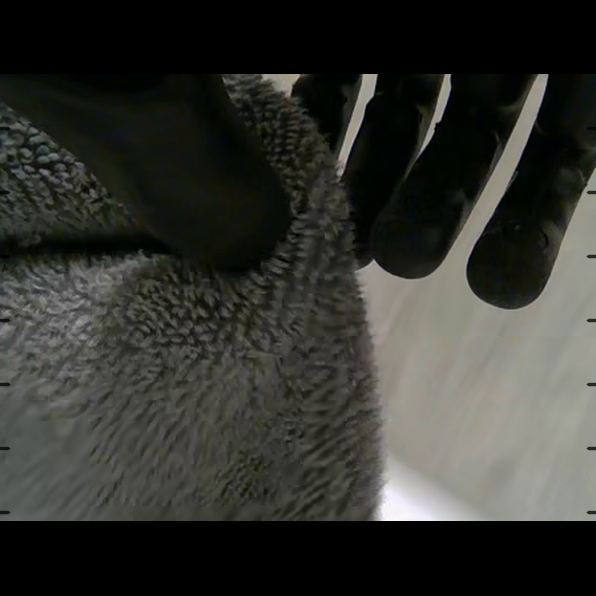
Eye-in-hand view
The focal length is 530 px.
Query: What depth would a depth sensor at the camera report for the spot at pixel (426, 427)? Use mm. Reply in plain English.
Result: The spot at pixel (426, 427) sits about 635 mm away.
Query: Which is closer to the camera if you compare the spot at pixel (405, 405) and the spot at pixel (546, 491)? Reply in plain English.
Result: The spot at pixel (546, 491) sits closer.
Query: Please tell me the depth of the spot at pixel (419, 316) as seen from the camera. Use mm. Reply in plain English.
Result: 653 mm.
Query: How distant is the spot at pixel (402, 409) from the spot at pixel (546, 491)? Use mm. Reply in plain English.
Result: Roughly 188 mm in a straight line.
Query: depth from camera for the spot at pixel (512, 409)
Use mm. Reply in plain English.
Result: The camera is 585 mm from the spot at pixel (512, 409).
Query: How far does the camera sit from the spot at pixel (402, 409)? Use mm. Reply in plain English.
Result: Approximately 652 mm.
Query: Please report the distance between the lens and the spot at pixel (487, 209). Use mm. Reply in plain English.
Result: I'd estimate 623 mm.
